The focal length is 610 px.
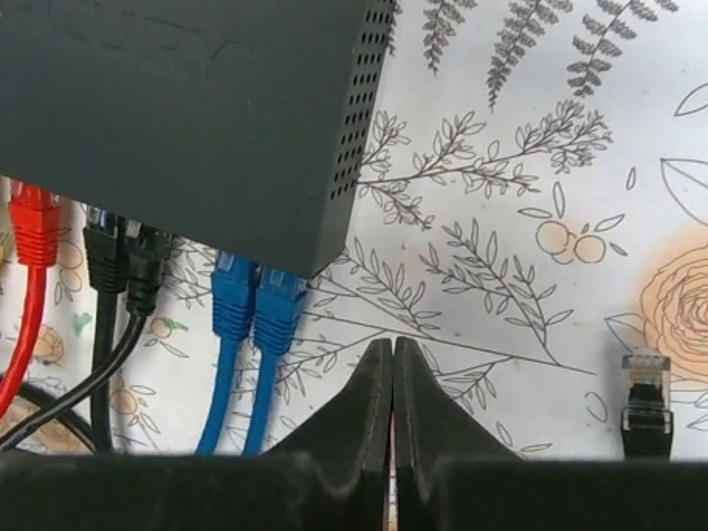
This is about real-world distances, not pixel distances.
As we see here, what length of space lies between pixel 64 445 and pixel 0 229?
96 mm

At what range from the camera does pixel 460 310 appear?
0.181 metres

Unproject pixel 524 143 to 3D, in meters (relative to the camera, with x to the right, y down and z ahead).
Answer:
(0.045, -0.032, 0.159)

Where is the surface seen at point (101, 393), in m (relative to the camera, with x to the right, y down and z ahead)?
(-0.091, 0.046, 0.225)

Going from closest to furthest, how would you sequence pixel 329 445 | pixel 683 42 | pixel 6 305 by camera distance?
1. pixel 329 445
2. pixel 683 42
3. pixel 6 305

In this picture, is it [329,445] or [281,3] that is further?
[281,3]

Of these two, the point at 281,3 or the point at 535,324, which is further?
the point at 535,324

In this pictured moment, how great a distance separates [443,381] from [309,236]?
0.067 metres

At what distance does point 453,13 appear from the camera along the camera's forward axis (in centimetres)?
15.5

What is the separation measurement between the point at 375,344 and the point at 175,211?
0.072 m

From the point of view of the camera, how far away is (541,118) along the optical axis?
0.510 feet

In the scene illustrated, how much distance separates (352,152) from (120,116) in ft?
0.208

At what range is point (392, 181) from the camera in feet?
0.575

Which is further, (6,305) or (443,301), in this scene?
(6,305)

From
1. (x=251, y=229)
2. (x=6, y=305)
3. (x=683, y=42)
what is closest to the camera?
(x=683, y=42)

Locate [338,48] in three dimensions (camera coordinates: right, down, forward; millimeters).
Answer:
(-3, -50, 142)

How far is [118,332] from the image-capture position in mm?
230

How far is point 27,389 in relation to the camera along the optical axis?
0.832ft

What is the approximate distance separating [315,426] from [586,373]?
11.1 cm

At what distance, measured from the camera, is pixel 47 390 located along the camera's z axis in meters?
0.255

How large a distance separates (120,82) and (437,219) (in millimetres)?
93

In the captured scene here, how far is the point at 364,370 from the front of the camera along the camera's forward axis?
118mm

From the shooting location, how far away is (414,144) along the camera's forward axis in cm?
16.9
